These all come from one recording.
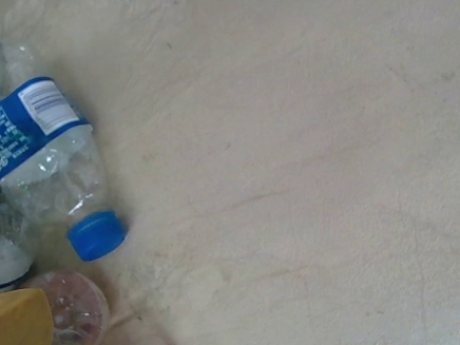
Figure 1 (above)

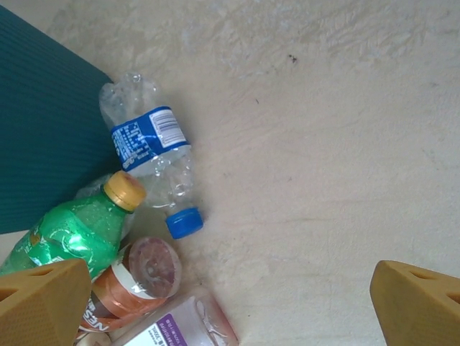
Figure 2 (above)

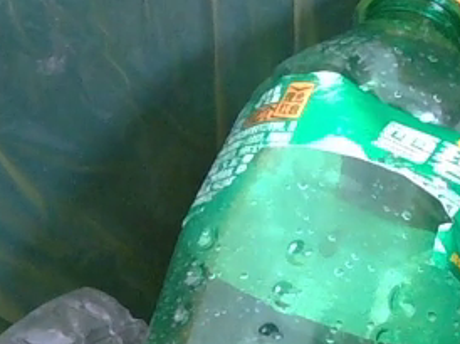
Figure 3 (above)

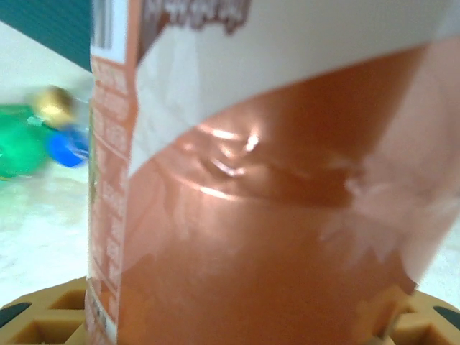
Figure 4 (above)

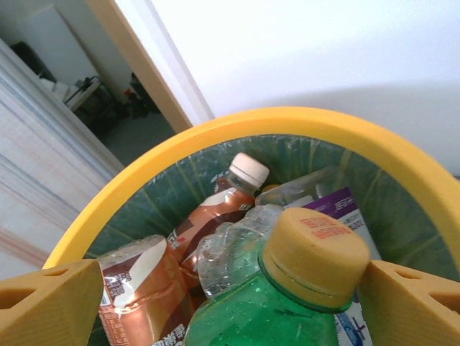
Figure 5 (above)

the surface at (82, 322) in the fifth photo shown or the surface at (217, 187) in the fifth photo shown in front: the surface at (82, 322) in the fifth photo shown
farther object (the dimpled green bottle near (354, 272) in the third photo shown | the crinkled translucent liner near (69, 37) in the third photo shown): the crinkled translucent liner
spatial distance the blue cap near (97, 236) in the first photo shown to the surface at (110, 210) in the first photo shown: 0.02 m
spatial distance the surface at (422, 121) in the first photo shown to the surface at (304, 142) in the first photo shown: 0.06 m
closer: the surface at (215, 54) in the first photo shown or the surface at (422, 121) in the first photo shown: the surface at (422, 121) in the first photo shown
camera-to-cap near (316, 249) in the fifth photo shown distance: 0.08 m
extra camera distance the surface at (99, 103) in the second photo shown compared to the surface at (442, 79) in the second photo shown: 0.05 m
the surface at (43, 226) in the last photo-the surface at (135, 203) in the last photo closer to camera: the surface at (135, 203) in the last photo
